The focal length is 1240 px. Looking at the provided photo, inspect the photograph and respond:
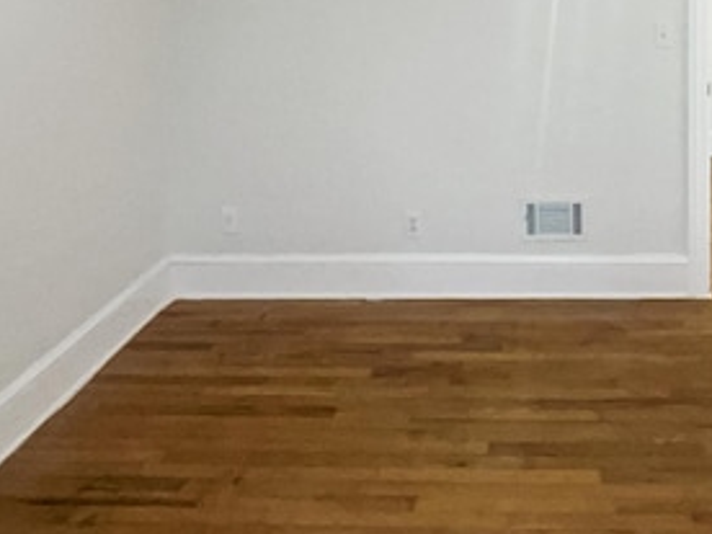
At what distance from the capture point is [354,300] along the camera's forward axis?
5.56 m

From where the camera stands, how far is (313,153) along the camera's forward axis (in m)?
5.52

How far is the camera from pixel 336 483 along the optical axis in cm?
361

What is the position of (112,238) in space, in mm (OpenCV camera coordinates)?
(-920, -114, 4927)

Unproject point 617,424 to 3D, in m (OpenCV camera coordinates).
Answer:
(0.84, 0.51, 3.95)

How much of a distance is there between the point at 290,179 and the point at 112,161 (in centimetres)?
92

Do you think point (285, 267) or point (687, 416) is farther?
point (285, 267)

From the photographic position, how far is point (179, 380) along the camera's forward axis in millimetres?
4601

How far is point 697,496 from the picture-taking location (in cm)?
338

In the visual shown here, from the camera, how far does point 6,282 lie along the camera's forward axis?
393 cm

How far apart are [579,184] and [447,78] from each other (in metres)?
0.74

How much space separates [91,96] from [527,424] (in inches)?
77.7

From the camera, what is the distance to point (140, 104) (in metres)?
5.19

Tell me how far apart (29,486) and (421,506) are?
3.72 ft

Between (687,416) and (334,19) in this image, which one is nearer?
(687,416)

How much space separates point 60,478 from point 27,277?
689 mm

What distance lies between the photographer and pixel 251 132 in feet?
18.2

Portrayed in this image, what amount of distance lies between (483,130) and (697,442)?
207 cm

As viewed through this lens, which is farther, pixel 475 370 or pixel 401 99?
pixel 401 99

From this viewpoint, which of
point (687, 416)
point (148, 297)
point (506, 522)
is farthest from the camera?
point (148, 297)

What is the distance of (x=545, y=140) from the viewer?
5.39 metres

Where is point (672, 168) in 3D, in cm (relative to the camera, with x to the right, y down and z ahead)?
(139, -43, 533)

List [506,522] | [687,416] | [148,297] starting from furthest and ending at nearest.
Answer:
[148,297] > [687,416] > [506,522]
